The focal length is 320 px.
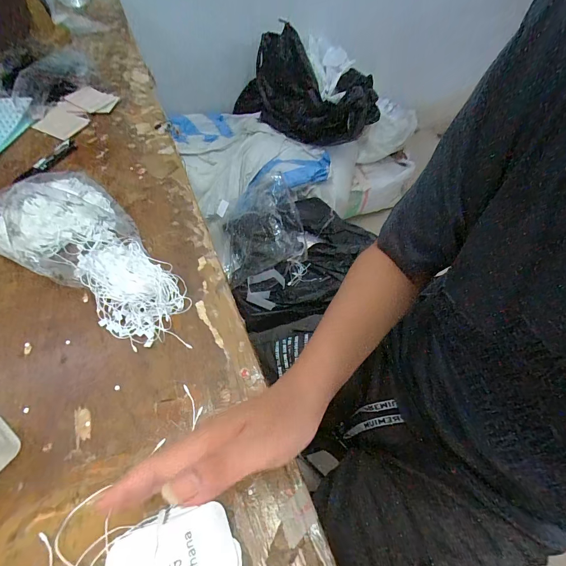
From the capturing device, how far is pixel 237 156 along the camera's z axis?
107.7 centimetres

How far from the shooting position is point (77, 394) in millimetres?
299

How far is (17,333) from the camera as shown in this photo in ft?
1.09

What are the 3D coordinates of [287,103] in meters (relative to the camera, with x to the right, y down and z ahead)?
(0.013, -0.564, 1.003)

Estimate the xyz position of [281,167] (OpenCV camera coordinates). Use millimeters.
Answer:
(-6, -371, 1020)

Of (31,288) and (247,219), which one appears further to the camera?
(247,219)

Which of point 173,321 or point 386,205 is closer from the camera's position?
point 173,321

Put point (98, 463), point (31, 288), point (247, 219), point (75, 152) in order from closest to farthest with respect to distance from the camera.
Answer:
point (98, 463), point (31, 288), point (75, 152), point (247, 219)

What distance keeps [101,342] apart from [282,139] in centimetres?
93.0

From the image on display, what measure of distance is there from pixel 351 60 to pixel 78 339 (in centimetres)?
126.9

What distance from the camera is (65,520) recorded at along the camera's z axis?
9.79 inches

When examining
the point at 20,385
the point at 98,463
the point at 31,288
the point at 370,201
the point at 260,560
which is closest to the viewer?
the point at 260,560

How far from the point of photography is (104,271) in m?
0.34

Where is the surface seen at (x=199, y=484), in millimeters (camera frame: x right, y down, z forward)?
(-45, 108, 171)

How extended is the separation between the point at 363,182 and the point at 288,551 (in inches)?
46.55

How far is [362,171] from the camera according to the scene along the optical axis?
4.091ft

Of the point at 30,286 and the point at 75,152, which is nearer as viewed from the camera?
the point at 30,286

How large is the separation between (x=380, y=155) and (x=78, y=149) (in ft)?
3.52

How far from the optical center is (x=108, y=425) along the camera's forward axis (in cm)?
28.5

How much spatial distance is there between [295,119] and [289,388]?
1000 millimetres

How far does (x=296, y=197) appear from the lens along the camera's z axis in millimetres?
1003

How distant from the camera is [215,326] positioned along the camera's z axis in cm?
33.6

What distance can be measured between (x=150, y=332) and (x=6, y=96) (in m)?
0.52
